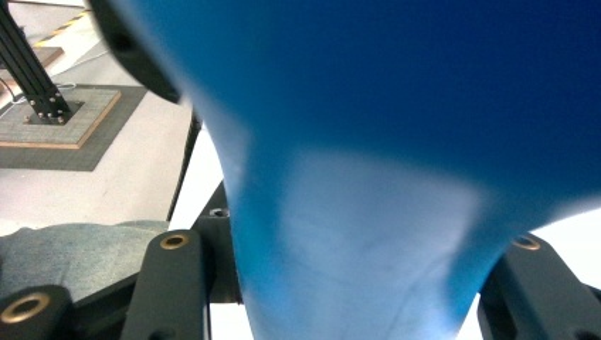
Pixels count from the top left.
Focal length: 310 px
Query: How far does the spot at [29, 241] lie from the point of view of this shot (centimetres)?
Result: 32.5 cm
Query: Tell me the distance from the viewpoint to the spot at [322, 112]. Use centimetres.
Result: 4.4 cm
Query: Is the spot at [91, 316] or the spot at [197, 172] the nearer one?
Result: the spot at [91, 316]
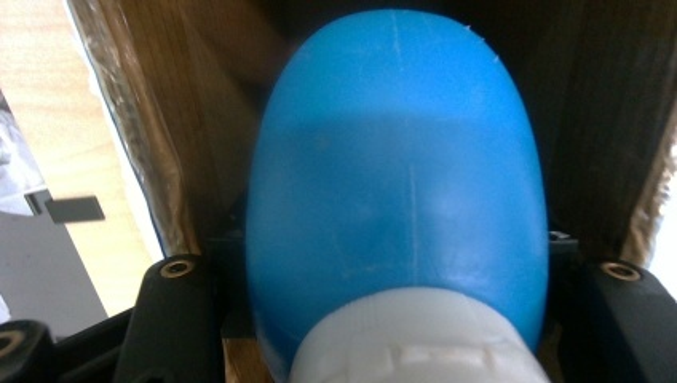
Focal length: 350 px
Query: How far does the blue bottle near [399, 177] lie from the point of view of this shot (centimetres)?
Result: 6.3 cm
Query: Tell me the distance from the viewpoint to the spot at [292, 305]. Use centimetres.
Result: 6.6 cm
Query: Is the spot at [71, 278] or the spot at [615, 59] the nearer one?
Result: the spot at [615, 59]
